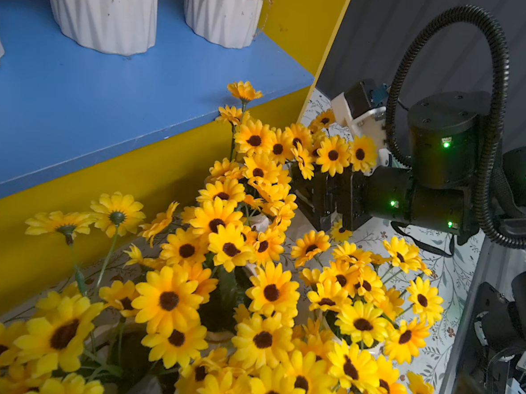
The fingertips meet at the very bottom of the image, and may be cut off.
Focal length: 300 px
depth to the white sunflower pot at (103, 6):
0.27 m
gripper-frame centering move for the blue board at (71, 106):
left 0.19 m and up 0.06 m
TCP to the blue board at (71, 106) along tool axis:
0.20 m
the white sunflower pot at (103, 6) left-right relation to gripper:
left
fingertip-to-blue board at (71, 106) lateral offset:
left 0.19 m
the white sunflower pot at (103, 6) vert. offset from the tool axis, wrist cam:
up 0.13 m
